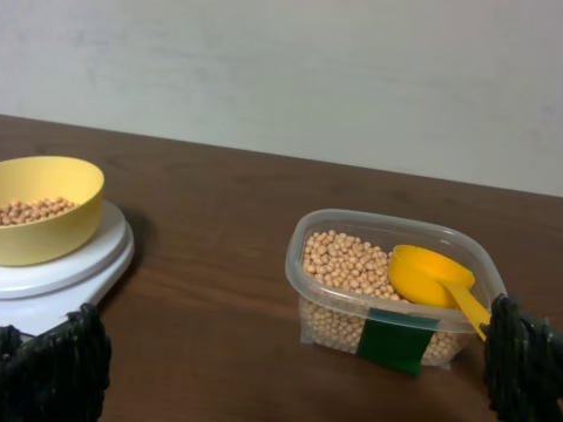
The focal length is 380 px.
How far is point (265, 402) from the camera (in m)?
0.26
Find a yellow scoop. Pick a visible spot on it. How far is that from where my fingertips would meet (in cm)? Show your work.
Where the fingertips would meet: pixel (288, 348), depth ≈ 9.5 cm
Yellow scoop: pixel (429, 279), depth ≈ 27.2 cm
Forward = object depth - fingertip depth = 27.2 - 9.5 = 17.7 cm
Right of the fingertips ≈ 10.1 cm
Down from the fingertips ≈ 1.6 cm
Straight-line distance = sqrt(forward^2 + right^2 + down^2) = sqrt(17.7^2 + 10.1^2 + 1.6^2) = 20.4 cm
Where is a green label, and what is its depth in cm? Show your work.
Pixel: (393, 341)
Edges: (364, 329), (424, 347)
Apparent size = sqrt((424 - 364)^2 + (347 - 329)^2) = 63 px
True size ≈ 4.4 cm
Depth = focal length * true size / apparent size = 380 * 4.4 / 63 = 26.5 cm
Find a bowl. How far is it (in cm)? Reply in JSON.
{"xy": [28, 179], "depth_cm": 34.5}
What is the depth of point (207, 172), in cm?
55.1
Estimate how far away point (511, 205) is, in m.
0.56
